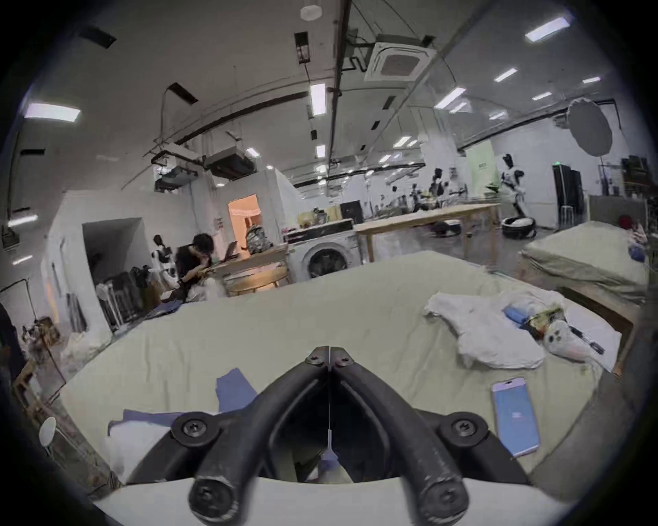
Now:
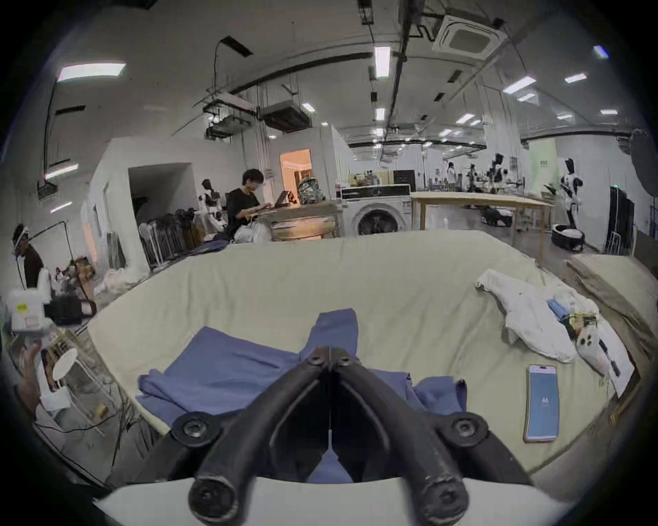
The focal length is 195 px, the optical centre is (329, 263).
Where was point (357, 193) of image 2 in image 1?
[303, 236]
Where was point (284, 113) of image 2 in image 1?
[229, 160]
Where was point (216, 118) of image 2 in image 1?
[164, 169]
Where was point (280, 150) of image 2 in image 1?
[227, 199]
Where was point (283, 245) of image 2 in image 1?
[239, 297]
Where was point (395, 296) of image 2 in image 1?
[344, 342]
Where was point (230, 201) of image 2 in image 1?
[179, 262]
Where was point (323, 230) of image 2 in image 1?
[275, 277]
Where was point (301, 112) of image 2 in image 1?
[245, 158]
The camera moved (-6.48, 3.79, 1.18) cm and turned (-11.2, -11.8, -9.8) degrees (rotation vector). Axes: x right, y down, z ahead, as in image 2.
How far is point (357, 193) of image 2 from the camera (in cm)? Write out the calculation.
Same point in image 1: (303, 236)
Lens distortion: small
With the camera's turn undone = (303, 236) rotated by (11.2, 11.8, 9.8) degrees = (352, 195)
Disparity in x = 352 − 357 = -5 px, too small to triangulate
Depth ≈ 156.2 cm
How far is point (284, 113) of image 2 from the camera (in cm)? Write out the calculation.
Same point in image 1: (229, 160)
Lens distortion: too large to triangulate
Depth ≈ 440.5 cm
